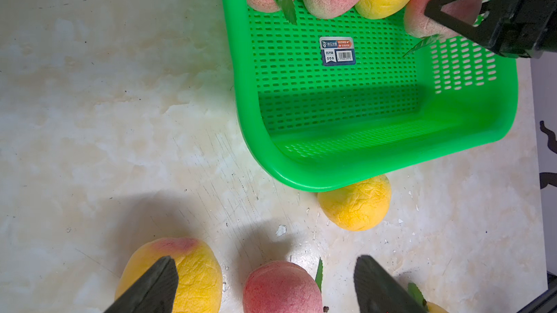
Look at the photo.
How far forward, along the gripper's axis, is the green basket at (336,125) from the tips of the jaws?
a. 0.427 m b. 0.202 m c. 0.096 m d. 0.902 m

b. 0.202 m

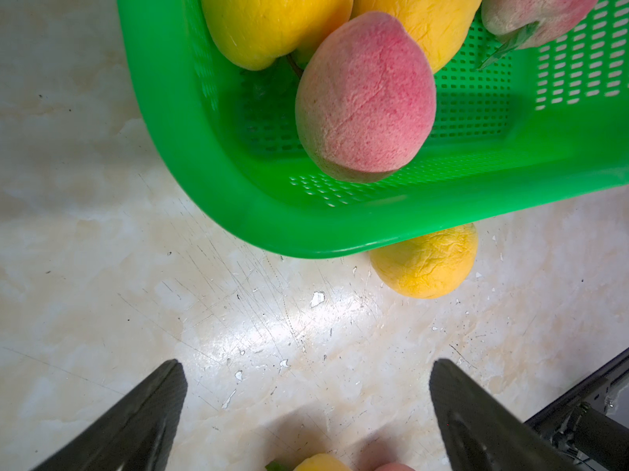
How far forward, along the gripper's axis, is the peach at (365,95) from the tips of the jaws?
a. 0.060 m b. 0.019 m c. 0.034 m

a. 0.060 m

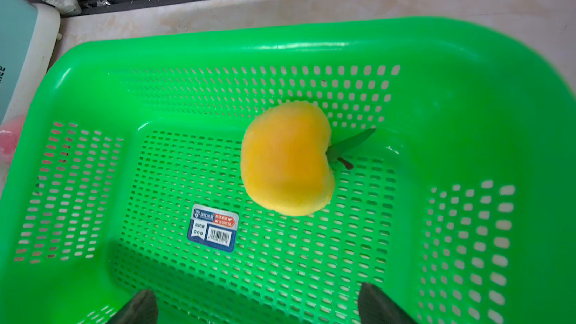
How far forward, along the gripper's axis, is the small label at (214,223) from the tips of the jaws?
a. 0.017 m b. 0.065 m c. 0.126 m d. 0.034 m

c. 0.126 m

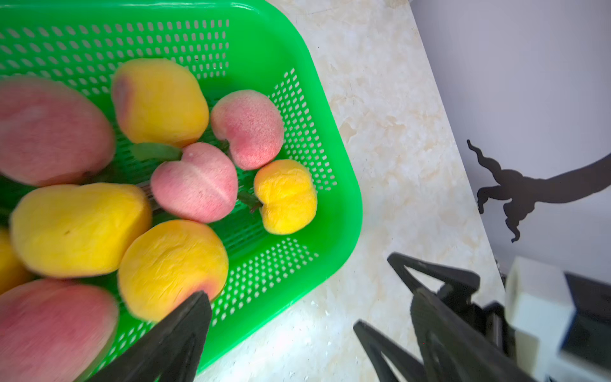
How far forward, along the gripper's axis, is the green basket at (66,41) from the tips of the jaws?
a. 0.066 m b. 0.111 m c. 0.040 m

b. 0.111 m

